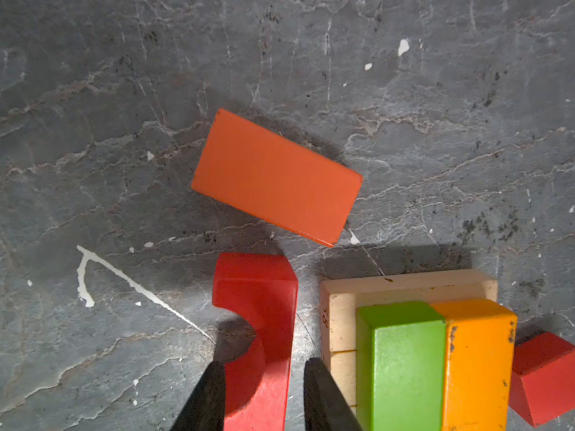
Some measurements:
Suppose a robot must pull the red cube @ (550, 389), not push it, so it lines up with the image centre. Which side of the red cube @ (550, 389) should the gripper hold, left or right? Left
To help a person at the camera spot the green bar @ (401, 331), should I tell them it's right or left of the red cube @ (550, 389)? Left
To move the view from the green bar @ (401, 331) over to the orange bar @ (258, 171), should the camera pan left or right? Left
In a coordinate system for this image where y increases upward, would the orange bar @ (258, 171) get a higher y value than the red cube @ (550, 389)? Yes
